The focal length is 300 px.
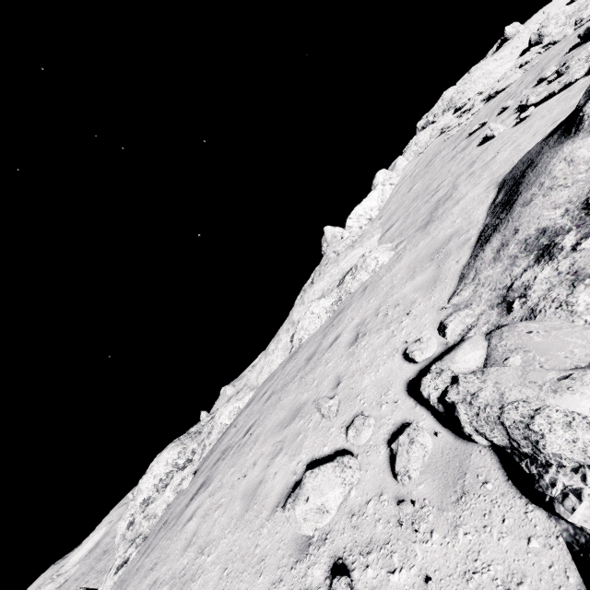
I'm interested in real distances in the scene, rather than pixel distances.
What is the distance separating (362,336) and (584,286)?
4.28 meters

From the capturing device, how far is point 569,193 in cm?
438

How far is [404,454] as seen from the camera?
356cm

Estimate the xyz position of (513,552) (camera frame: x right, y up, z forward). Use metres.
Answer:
(1.80, -2.13, 2.44)

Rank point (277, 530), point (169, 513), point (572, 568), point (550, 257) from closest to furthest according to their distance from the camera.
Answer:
point (572, 568) → point (550, 257) → point (277, 530) → point (169, 513)

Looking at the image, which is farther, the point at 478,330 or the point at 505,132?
the point at 505,132

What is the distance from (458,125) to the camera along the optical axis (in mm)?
22078

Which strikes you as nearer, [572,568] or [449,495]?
[572,568]

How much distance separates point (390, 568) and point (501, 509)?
125cm

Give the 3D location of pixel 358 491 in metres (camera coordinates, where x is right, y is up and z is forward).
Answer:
(0.84, -2.62, 3.92)

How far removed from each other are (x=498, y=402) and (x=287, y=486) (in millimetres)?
3819

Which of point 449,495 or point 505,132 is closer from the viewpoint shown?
point 449,495

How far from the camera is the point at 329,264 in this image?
1886cm

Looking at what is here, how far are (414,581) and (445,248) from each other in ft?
21.6

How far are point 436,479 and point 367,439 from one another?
1142 millimetres

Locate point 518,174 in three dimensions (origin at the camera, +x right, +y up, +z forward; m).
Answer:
(5.03, 2.70, 6.63)

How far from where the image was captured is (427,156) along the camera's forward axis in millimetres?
22141

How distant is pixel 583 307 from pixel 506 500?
214 cm

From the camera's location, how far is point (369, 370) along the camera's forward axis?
19.2ft

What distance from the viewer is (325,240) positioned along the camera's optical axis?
25.6 metres

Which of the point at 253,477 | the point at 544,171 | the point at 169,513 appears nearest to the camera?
the point at 544,171

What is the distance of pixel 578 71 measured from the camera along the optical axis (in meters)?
10.0

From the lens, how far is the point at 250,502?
568cm
